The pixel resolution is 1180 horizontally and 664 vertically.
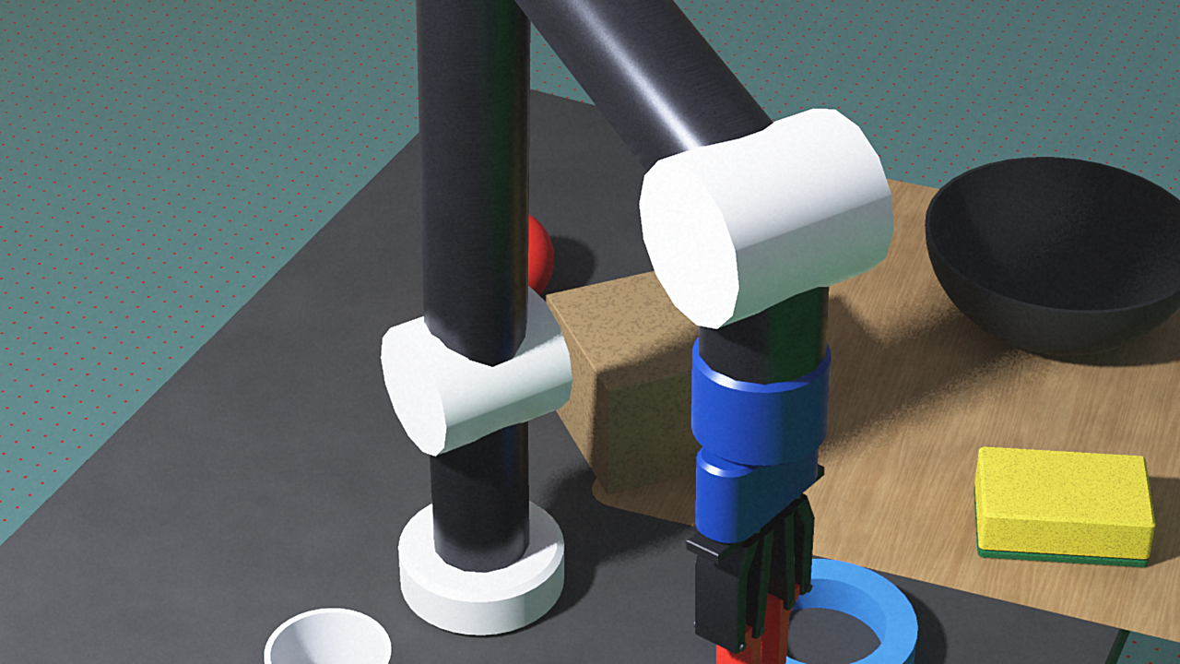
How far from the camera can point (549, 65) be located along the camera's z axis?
371.7 cm

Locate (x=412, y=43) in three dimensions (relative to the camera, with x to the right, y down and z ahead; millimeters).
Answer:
(-275, -446, 3767)

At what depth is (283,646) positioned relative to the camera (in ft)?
4.453

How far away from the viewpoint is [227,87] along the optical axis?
3660 mm

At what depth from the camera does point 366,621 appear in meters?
1.360

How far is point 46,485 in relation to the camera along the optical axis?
9.556 feet

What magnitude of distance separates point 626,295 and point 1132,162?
2.047 meters

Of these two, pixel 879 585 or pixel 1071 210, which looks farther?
pixel 1071 210

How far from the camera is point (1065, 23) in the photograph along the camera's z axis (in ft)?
12.559

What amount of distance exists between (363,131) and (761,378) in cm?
251.7

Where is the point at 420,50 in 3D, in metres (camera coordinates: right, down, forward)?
(-0.088, -0.147, 1.269)

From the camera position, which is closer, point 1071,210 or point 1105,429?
point 1105,429

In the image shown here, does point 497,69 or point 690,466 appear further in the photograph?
point 690,466

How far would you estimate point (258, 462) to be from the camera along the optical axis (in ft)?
5.272

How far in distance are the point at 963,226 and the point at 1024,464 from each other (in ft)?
0.881

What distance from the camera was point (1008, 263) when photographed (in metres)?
1.778

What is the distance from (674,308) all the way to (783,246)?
557 millimetres
